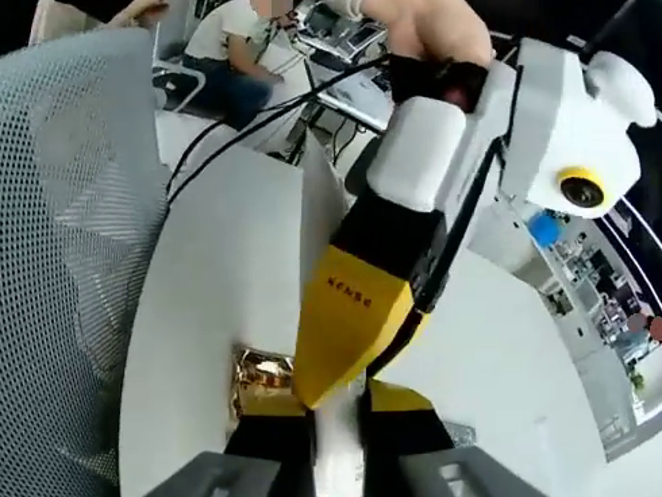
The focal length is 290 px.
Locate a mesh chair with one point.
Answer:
(34, 259)

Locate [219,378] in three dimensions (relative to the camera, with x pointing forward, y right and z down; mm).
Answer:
(173, -78, 90)

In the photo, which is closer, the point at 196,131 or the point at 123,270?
the point at 123,270

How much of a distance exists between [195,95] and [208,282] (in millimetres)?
1192

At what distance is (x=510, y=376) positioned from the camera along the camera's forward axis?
0.38 m

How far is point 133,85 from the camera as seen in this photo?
14.5 centimetres

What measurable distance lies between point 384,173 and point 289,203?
11.72 inches

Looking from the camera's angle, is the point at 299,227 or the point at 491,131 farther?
the point at 299,227

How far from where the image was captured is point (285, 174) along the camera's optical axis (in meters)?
0.41

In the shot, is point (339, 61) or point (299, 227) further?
point (339, 61)

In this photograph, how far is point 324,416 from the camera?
0.09 metres

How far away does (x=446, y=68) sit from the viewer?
8.3cm

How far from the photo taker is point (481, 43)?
0.273ft

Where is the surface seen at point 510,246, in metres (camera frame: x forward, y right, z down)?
(2.224, 1.620, -0.031)

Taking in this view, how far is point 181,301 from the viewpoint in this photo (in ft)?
0.64

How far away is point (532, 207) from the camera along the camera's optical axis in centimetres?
224.3

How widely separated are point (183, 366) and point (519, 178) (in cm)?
23.1

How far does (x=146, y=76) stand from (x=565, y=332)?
2.44 meters
